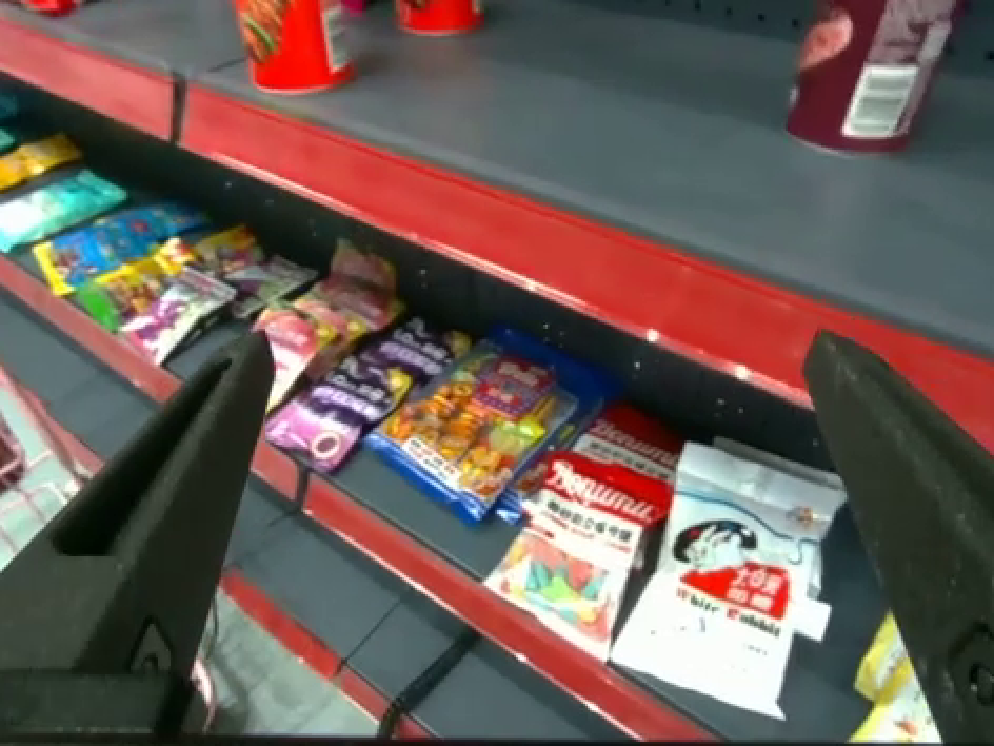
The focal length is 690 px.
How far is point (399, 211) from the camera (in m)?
0.36
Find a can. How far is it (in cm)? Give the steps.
Location: (875, 43)
Endpoints: (806, 43), (928, 87)
Span in the image = sqrt((928 - 806)^2 + (87 - 43)^2) = 130 px
Real span: about 6.0 cm
Depth = focal length * real span / span in the image = 690 * 6.0 / 130 = 31.8 cm
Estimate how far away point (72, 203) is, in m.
1.11
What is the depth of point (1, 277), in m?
1.06
